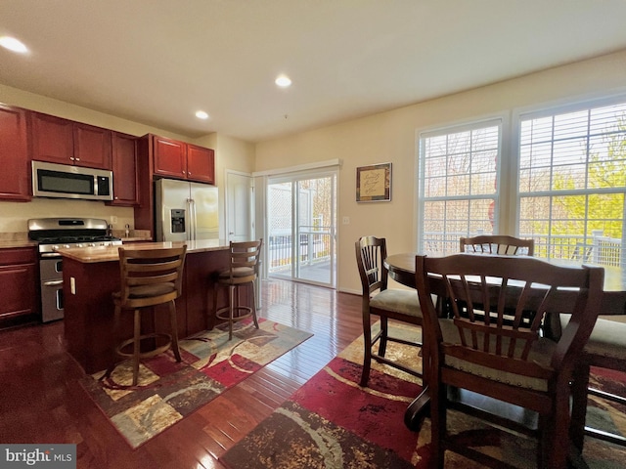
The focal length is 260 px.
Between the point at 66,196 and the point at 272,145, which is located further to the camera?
the point at 272,145

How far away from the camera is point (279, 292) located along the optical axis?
162 inches

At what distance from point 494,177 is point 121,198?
193 inches

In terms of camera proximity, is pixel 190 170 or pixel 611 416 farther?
pixel 190 170

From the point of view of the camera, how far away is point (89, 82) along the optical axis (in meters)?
2.89

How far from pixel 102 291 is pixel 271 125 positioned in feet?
10.9

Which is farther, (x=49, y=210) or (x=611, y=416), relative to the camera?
(x=49, y=210)

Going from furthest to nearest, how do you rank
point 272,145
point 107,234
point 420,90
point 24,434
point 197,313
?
point 272,145, point 107,234, point 420,90, point 197,313, point 24,434

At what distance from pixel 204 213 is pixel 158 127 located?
5.40 feet

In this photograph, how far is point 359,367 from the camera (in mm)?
1982

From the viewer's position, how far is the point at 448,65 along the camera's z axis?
258 cm

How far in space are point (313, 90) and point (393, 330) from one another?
2.84 metres

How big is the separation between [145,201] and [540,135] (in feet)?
16.5

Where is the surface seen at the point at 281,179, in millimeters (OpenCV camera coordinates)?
(-596, -1035, 4863)

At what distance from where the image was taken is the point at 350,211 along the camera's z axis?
13.3ft

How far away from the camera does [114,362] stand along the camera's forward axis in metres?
1.87

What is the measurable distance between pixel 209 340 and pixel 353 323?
4.82ft

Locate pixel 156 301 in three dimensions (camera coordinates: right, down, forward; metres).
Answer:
(-1.11, 0.47, 1.84)

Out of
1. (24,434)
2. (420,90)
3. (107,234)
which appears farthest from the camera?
(107,234)

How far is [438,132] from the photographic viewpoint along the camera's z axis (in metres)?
3.26

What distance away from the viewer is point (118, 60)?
8.13ft

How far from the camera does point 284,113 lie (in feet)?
12.4

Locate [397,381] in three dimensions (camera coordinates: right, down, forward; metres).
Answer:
(0.59, 1.03, 1.82)
